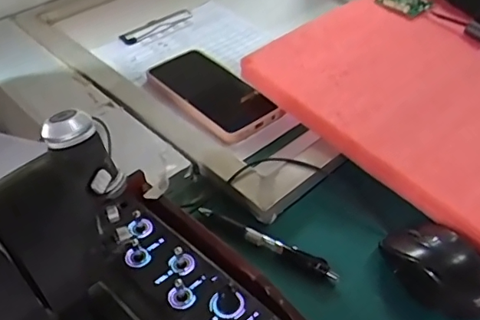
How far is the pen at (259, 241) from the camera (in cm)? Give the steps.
Edge pixels: (200, 214), (338, 275)
Real size across the view: about 13.4 cm
Size in pixels = sqrt((338 - 200)^2 + (275 - 214)^2) = 151 px
Focal length: about 510 px
Distance = focal length * real size / size in pixels = 510 * 13.4 / 151 = 45.3 cm
